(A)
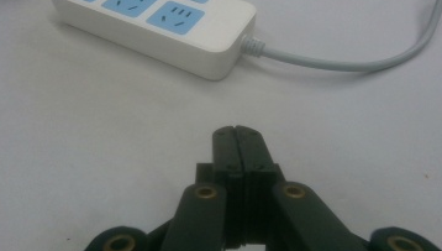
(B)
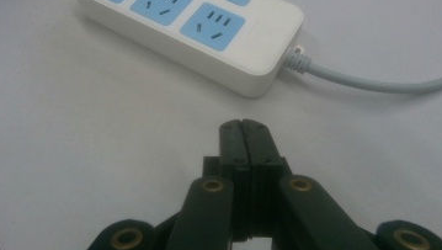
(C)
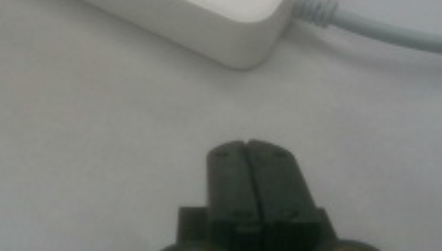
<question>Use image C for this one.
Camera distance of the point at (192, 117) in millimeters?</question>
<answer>The point at (192, 117) sits about 191 millimetres away.</answer>
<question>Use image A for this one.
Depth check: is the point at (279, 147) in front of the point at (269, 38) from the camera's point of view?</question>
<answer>yep</answer>
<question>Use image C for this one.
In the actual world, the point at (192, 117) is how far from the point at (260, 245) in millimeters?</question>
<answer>The distance is about 114 millimetres.</answer>
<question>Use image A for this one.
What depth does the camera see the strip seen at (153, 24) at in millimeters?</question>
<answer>Its depth is about 198 millimetres.</answer>
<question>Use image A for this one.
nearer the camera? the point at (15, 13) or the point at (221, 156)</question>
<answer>The closer one is the point at (221, 156).</answer>
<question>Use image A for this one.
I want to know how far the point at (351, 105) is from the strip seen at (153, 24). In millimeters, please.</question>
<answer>~160 millimetres</answer>
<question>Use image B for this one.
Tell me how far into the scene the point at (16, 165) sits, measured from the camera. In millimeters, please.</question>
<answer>It's about 167 millimetres away.</answer>
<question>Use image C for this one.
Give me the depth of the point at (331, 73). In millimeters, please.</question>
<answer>It's about 206 millimetres away.</answer>
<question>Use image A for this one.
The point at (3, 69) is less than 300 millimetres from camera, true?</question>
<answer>yep</answer>
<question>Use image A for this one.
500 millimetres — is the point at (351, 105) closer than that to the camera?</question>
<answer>yep</answer>
